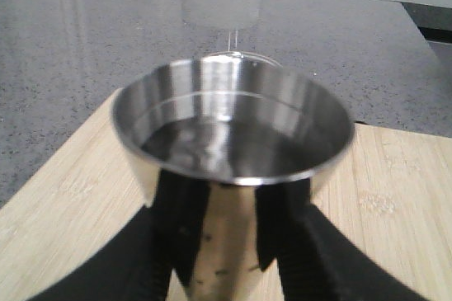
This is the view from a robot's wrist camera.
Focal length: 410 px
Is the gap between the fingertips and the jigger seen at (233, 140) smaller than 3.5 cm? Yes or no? yes
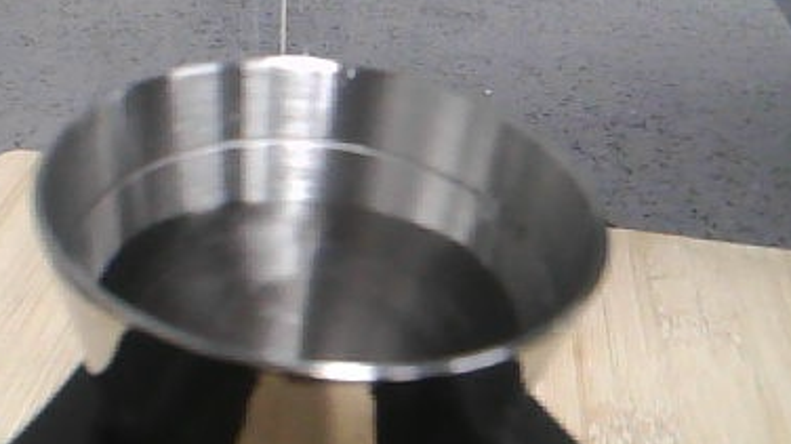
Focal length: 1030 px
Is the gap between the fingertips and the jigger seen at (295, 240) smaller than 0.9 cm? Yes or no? no
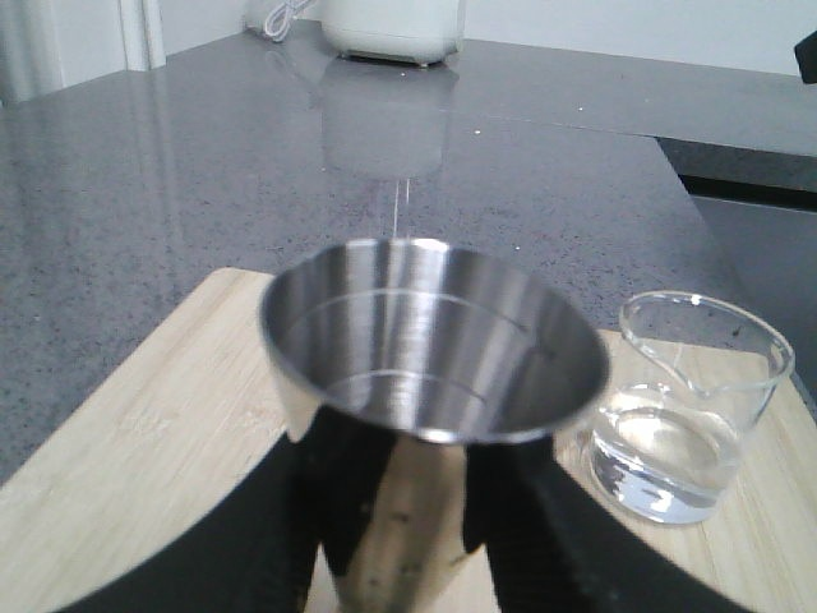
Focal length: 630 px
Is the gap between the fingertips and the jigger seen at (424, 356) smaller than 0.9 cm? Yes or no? no
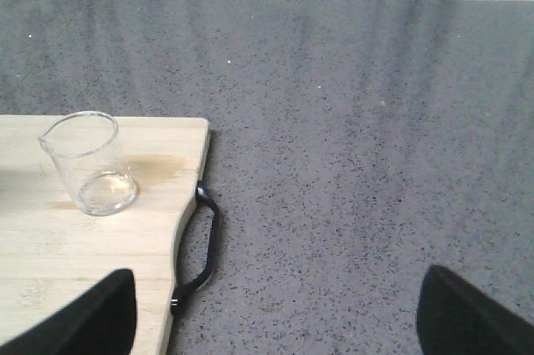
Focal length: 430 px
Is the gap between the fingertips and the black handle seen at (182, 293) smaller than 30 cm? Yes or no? yes
